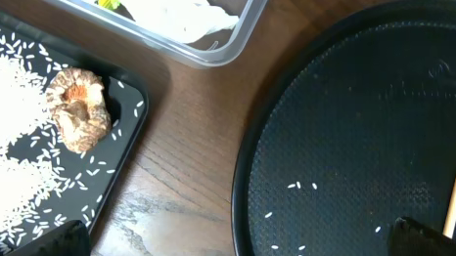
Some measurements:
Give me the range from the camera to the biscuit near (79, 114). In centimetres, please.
The depth is 24.1 centimetres.
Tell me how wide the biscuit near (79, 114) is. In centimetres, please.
It measures about 4.1 centimetres.
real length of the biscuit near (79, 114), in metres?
Looks like 0.065 metres.
